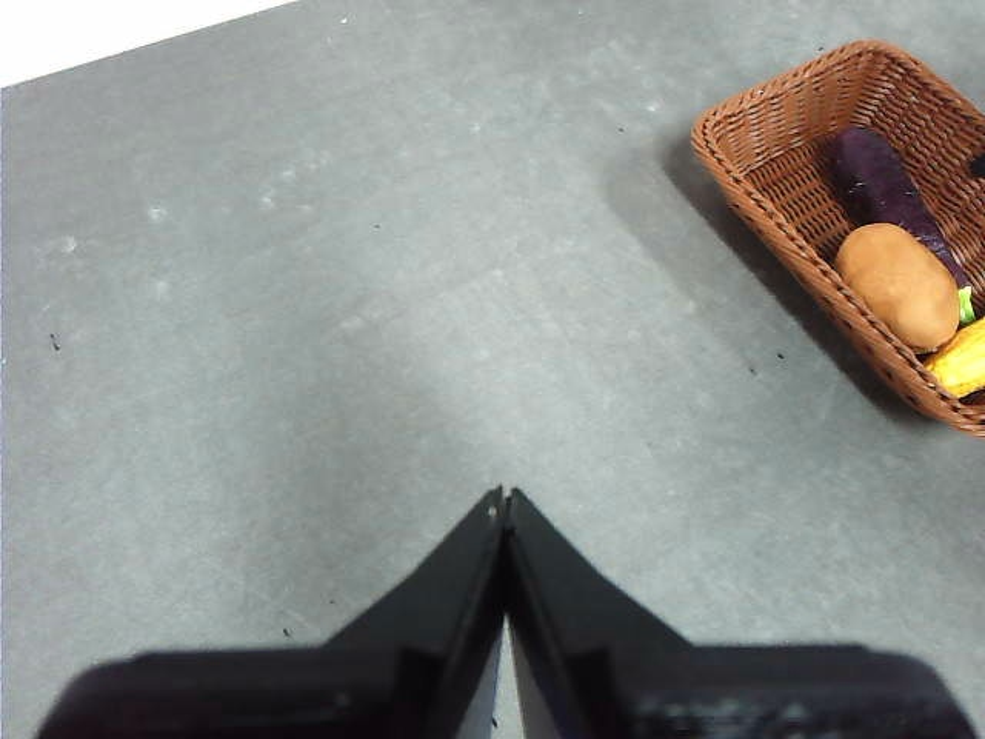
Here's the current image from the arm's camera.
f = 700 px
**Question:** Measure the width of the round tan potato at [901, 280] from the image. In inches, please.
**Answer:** 2.2 inches, roughly.

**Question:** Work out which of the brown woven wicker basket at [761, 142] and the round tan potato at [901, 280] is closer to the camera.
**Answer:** I'd say the round tan potato.

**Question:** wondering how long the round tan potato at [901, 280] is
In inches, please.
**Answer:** Somewhere around 3.7 inches.

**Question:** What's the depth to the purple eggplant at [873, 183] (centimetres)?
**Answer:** Close to 52.0 centimetres.

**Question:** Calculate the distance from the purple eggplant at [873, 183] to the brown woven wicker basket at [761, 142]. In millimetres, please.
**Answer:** Looks like 89 millimetres.

